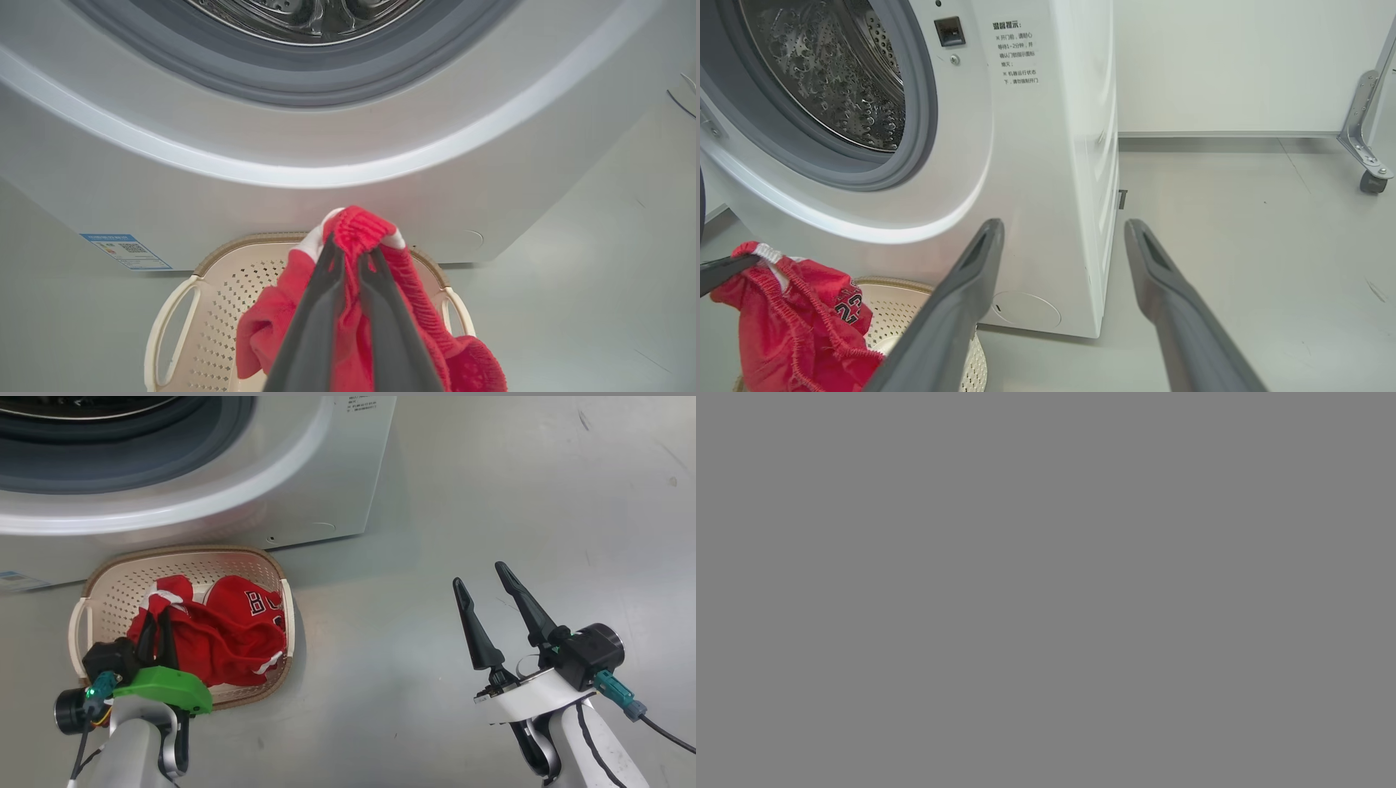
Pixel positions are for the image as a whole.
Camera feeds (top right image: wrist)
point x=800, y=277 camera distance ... 0.27 m.
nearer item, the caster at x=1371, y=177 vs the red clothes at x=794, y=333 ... The red clothes.
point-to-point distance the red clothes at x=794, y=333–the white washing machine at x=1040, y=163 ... 0.25 m.
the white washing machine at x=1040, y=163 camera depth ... 0.28 m.
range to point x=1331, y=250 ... 0.55 m.
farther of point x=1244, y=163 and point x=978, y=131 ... Point x=1244, y=163.
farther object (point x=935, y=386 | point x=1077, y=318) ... Point x=1077, y=318.
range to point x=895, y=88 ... 0.70 m.
